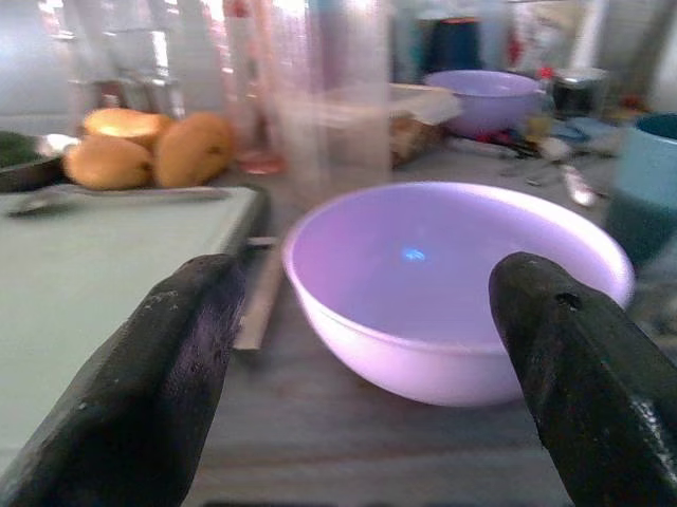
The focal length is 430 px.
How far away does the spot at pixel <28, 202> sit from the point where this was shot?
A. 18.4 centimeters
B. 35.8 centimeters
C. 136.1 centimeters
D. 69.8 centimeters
B
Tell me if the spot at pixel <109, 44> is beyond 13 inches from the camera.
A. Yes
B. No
A
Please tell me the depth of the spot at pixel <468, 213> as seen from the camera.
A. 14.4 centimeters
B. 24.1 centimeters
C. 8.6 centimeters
B
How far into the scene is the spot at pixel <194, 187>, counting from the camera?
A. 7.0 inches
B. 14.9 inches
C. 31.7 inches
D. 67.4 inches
B
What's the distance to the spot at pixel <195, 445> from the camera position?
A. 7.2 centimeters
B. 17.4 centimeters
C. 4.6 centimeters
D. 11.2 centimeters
A
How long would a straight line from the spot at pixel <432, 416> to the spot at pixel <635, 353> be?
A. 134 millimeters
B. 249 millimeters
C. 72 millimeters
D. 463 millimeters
A
